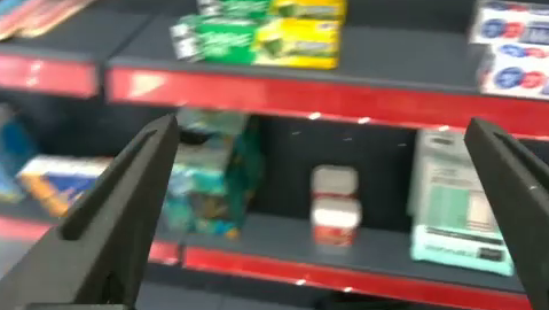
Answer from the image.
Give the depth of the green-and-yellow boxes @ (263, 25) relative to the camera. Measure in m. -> about 0.411 metres
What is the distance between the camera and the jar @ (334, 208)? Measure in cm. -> about 67.3 centimetres
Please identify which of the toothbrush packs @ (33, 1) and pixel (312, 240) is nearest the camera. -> the toothbrush packs @ (33, 1)
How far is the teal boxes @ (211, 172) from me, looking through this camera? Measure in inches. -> about 23.7 inches
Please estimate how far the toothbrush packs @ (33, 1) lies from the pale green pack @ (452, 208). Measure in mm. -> about 748 millimetres
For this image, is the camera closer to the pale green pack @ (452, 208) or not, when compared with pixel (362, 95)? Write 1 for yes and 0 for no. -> 0
